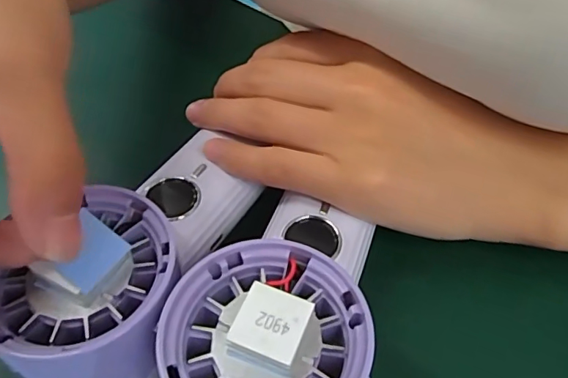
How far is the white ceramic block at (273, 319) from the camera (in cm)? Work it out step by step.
Edge pixels: (236, 311), (321, 345)
Physical size: about 2.8 cm
Size in pixels = sqrt((321 - 236)^2 + (345 - 311)^2) = 92 px
Focal length: about 500 px
Distance from the camera = focal length * physical size / size in pixels = 500 * 2.8 / 92 = 15.2 cm
